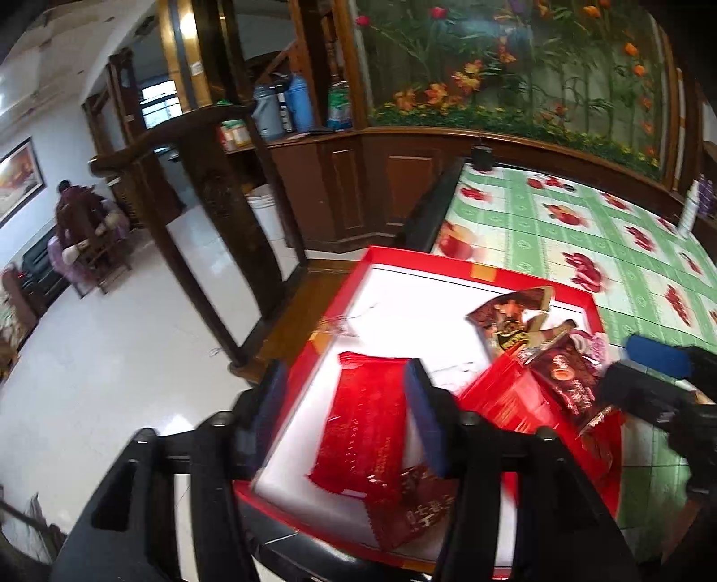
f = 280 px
Input: 140 mm — is pixel column 407, row 259 closer than that to the camera? Reply YES or NO.
Output: NO
Input: Can you measure pixel column 493, row 115 to pixel column 407, row 259? (in mm)
Output: 1277 mm
Input: Going by depth from the camera, is pixel column 164, row 268 the nearer one relative to pixel column 361, row 213? Reply YES or NO.
Output: NO
Input: Estimate depth: pixel column 161, row 240. (in mm)
Output: 375 mm
Input: Report the depth value at pixel column 401, row 89. (in mm)
Output: 1104 mm
Input: Depth of pixel column 493, row 115 from the viewer? (in mm)
Output: 996 mm
Input: What's the range from the camera to pixel column 244, row 224? (in mm)
Output: 566 mm
